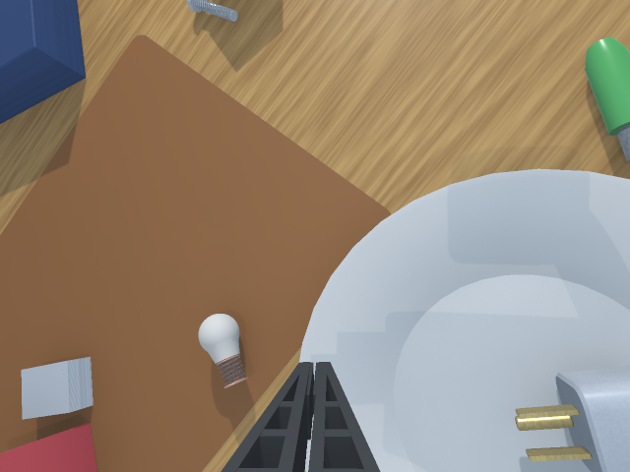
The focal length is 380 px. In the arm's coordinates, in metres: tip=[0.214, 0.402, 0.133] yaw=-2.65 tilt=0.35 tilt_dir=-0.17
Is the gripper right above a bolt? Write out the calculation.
Bolt: at (213, 9)
Going straight down, the gripper lands at: (346, 360)
Offset right in the image ≈ -0.074 m
Offset up in the image ≈ 0.193 m
Image right, in the arm's axes = (cos(yaw), sin(yaw)) = (cos(-2.65), sin(-2.65)) = (-0.882, -0.472)
Image up, in the arm's axes = (-sin(yaw), cos(yaw)) = (0.472, -0.882)
Move = offset right * image right + offset up * image up = -0.074 * (-0.882, -0.472) + 0.193 * (0.472, -0.882) = (0.156, -0.135) m
New position = tip + move = (0.214, 0.402) + (0.156, -0.135) = (0.370, 0.267) m
Length of the move = sqrt(0.156^2 + (-0.135)^2) = 0.206 m
Lined up (within 0.02 m)? 0.206 >= 0.02, so no
